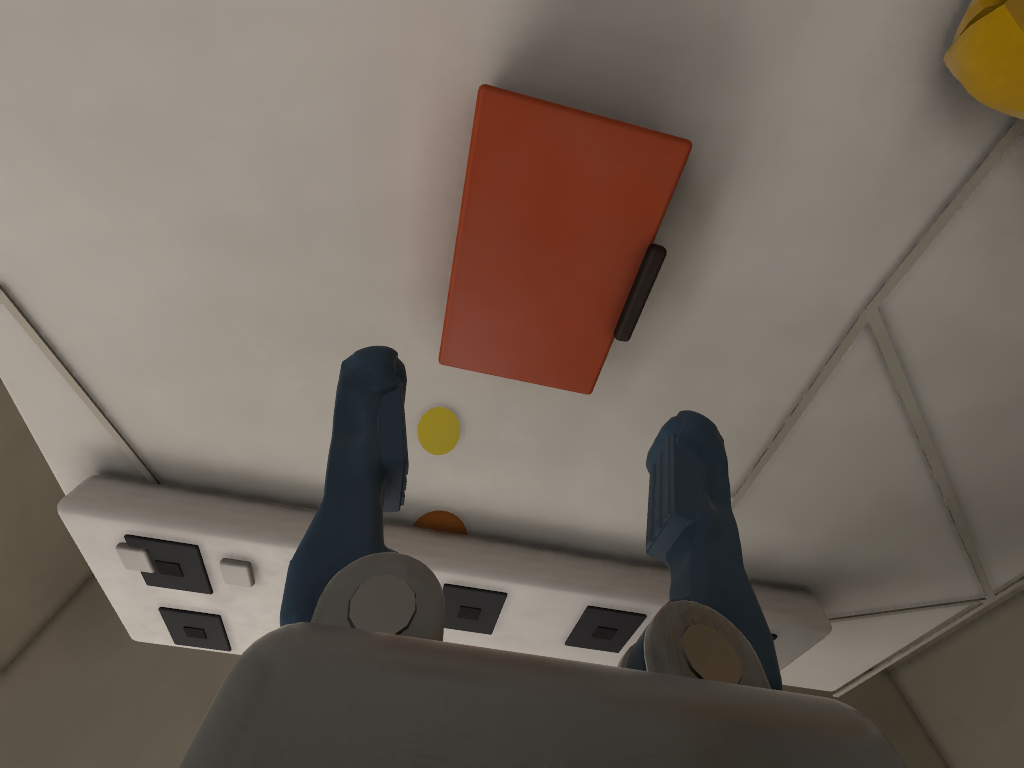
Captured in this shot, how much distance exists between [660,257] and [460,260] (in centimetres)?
11.3

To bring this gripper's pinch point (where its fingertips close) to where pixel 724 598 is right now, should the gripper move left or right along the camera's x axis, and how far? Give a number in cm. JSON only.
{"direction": "right", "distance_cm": 3.2}

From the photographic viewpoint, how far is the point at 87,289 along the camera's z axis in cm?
32.6

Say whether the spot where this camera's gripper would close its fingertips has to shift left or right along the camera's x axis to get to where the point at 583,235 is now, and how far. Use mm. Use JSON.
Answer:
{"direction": "right", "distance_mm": 34}

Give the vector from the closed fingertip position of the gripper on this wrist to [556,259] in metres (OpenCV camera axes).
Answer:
(0.020, -0.080, 0.122)

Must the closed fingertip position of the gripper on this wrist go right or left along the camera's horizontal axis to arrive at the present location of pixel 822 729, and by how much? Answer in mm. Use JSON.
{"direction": "right", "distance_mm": 27}

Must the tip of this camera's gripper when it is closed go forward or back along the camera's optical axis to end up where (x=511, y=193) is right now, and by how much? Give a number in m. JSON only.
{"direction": "forward", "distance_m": 0.103}

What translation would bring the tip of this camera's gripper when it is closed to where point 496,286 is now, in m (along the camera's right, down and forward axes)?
(-0.016, -0.066, 0.132)

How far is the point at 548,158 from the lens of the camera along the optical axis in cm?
21.5

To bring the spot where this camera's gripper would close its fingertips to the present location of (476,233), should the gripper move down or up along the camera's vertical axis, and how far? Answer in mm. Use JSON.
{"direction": "up", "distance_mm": 92}

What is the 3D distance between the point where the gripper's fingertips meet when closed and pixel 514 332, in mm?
154

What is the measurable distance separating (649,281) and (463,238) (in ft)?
0.36

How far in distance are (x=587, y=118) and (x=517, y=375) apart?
0.505ft

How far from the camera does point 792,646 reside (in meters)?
0.50

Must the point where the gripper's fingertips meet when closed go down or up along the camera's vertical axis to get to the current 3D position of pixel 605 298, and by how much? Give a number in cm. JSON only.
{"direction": "up", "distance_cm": 6.0}

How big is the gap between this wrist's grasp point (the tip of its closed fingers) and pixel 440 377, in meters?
0.25

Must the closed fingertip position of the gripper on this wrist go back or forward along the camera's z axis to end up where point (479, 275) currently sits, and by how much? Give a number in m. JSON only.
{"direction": "forward", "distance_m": 0.128}

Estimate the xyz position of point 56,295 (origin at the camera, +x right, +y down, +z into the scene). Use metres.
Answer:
(-0.359, -0.070, 0.330)

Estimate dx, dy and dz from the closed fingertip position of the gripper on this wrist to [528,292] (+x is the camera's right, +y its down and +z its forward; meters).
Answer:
(0.004, -0.063, 0.133)

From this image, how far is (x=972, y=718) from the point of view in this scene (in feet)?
5.88
